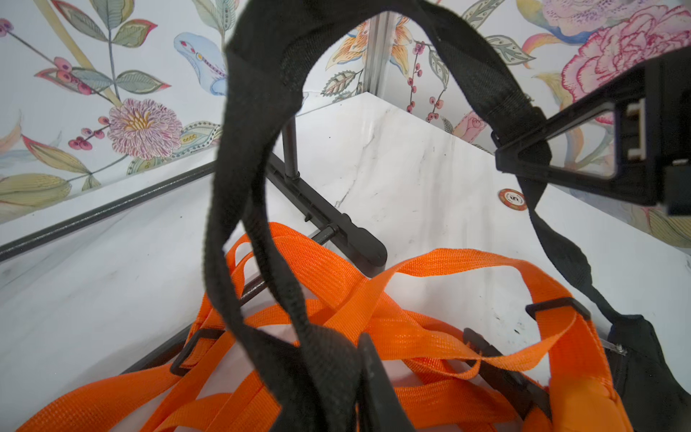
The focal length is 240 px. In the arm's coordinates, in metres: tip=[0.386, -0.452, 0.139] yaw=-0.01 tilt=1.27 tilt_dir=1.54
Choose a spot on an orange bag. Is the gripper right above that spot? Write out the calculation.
Orange bag: pixel (353, 306)
Spot straight below the gripper: (342, 347)
Offset right in the picture ≈ 0.014 m
Offset up in the picture ≈ 0.051 m
Picture right, in the arm's axes = (cos(yaw), sin(yaw)) = (cos(-0.01), sin(-0.01)) = (1.000, -0.010)
Picture up, in the arm's axes = (-sin(yaw), cos(yaw)) = (0.010, 1.000)
Move = offset right × picture right + offset up × picture up = 0.014 × (1.000, -0.010) + 0.051 × (0.010, 1.000) = (0.015, 0.051) m
Goal = tip + move = (0.386, -0.452) + (0.015, 0.051) = (0.401, -0.401) m
Distance to move = √(0.015² + 0.051²) = 0.053 m
Lined up (within 0.02 m)? 0.053 ≥ 0.02, so no
